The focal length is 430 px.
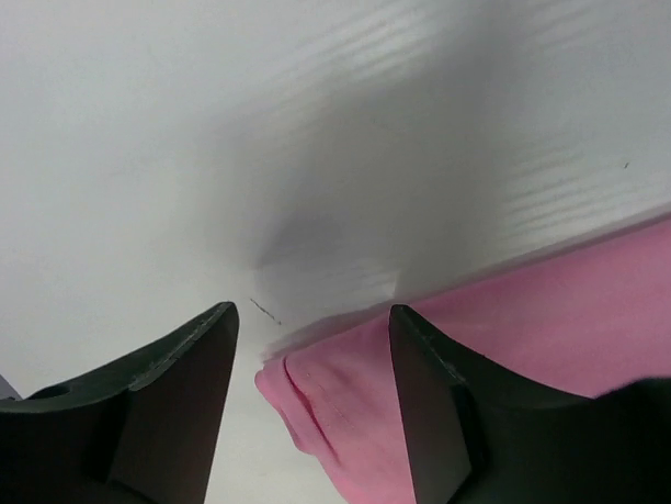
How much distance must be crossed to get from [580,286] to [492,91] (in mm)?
66

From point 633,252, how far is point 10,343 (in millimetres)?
287

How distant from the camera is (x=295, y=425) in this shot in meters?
0.20

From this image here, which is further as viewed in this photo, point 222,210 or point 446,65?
point 222,210

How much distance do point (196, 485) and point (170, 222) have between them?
9.5cm

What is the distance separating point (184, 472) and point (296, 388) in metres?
0.10

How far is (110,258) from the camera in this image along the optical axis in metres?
0.18

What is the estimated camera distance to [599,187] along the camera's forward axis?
0.390 ft

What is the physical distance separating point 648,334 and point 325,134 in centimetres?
11.9

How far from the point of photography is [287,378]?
0.604ft

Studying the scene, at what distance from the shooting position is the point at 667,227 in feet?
0.39

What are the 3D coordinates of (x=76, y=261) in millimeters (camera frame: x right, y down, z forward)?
(-114, 4, 185)

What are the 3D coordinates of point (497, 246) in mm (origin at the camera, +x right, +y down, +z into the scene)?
(50, -2, 134)

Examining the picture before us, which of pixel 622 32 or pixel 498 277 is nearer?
pixel 622 32

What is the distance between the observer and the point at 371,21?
0.11 m

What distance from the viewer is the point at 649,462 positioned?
0.03 meters

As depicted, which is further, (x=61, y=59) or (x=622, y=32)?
(x=61, y=59)

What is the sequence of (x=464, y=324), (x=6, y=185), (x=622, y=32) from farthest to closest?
(x=6, y=185)
(x=464, y=324)
(x=622, y=32)

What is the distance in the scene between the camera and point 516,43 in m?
0.11

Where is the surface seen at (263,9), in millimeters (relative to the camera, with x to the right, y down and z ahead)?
(-20, -67, 119)

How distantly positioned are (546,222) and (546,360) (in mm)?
52

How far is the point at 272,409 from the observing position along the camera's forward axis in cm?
19.7

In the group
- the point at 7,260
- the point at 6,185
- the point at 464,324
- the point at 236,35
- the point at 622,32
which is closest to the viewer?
the point at 622,32
